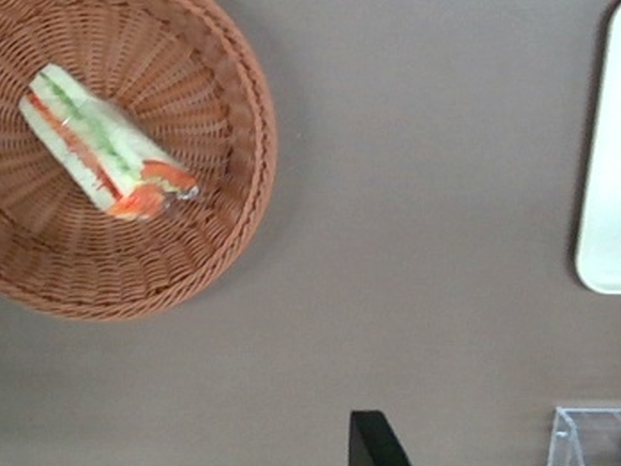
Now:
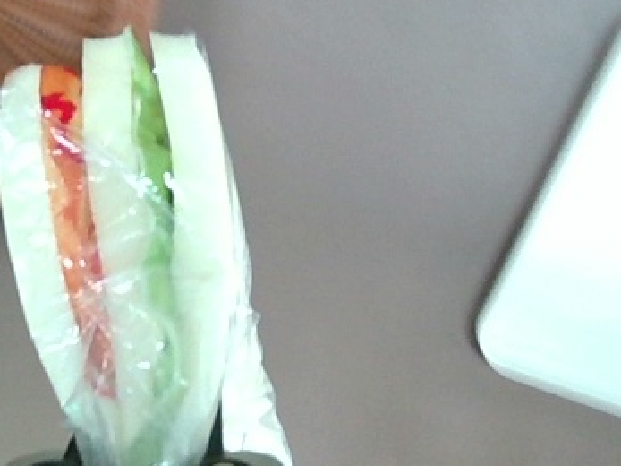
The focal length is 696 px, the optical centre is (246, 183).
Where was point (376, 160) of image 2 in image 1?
[458, 166]
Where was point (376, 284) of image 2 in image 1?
[487, 259]
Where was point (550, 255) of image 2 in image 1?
[613, 194]
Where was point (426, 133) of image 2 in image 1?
[489, 134]
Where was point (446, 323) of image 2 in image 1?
[551, 271]
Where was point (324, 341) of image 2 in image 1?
[461, 316]
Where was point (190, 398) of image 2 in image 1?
moved
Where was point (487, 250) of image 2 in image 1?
[564, 205]
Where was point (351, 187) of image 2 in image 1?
[445, 192]
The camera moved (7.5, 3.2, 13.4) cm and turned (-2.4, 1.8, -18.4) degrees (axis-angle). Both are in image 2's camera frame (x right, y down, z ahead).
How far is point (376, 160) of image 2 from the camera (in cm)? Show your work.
Same point in image 1: (458, 166)
Lens distortion: small
With the camera's turn undone = (458, 166) rotated by (2.4, -1.8, 18.4) degrees = (434, 201)
Shift in x = 434 - 376 = 58 px
Pixels from centre = 434 - 246 = 188 px
Depth = (focal length * move right - pixels from centre * move ahead) / shift = (696 * 7.5 - 188 * 13.4) / 58 = (5220 - 2519.2) / 58 = 2700.8 / 58 = 46.6 cm
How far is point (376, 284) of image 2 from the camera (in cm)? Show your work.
Same point in image 1: (487, 259)
Lens distortion: small
With the camera's turn undone = (487, 259) rotated by (2.4, -1.8, 18.4) degrees = (431, 297)
Shift in x = 431 - 376 = 55 px
Pixels from centre = 431 - 246 = 185 px
Depth = (focal length * move right - pixels from centre * move ahead) / shift = (696 * 7.5 - 185 * 13.4) / 55 = (5220 - 2479) / 55 = 2741 / 55 = 49.8 cm
